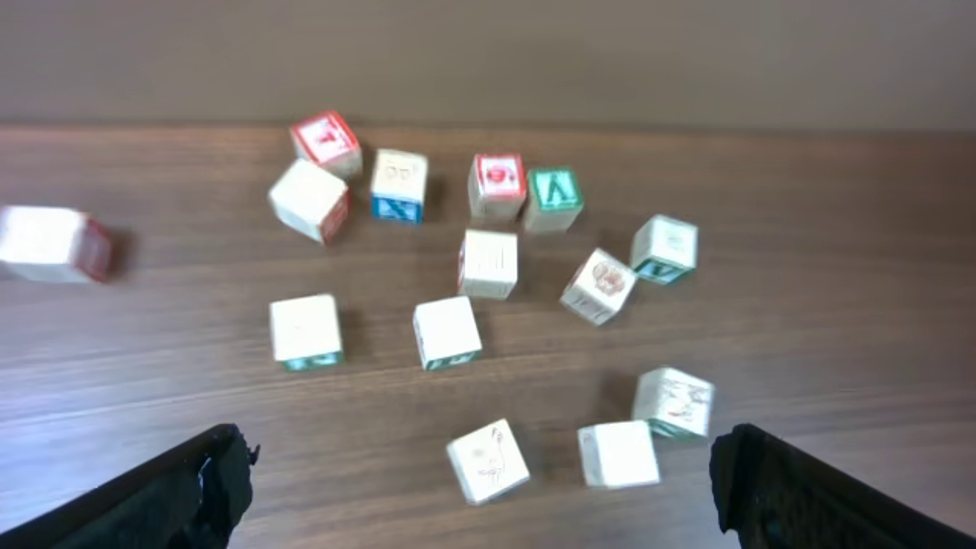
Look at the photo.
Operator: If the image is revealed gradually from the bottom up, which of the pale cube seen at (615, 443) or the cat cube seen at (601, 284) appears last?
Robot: The cat cube
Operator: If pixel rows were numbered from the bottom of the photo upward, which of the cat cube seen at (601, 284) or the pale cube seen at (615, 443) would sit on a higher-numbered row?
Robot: The cat cube
